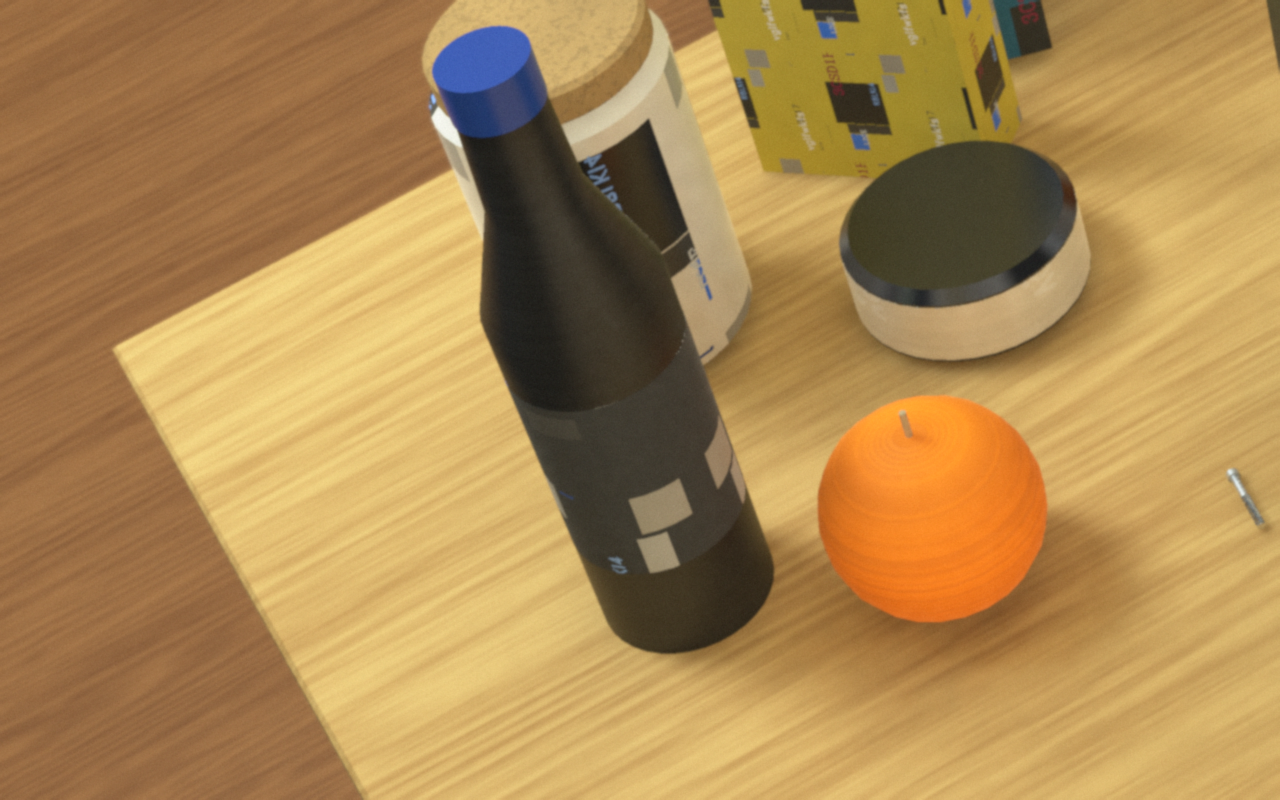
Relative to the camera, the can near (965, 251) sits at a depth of 1.12 m.
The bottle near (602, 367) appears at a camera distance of 0.99 m.
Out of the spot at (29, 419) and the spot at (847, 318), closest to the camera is the spot at (847, 318).
